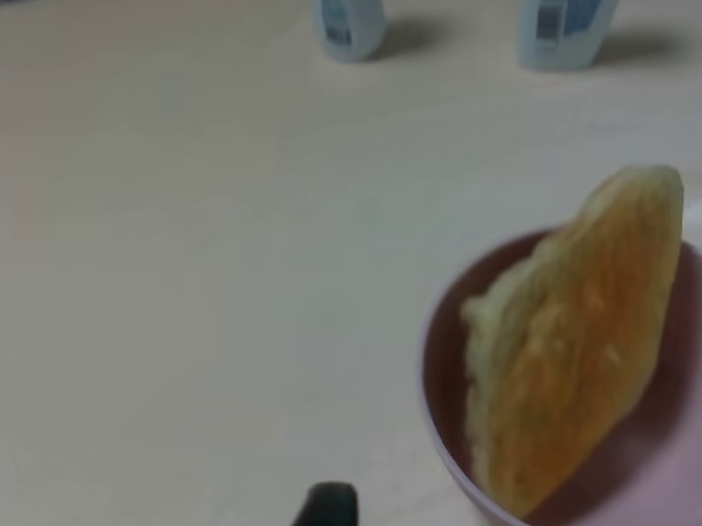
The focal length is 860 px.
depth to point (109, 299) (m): 0.457
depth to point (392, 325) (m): 0.425
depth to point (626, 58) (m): 0.528
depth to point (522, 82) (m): 0.526
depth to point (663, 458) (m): 0.348
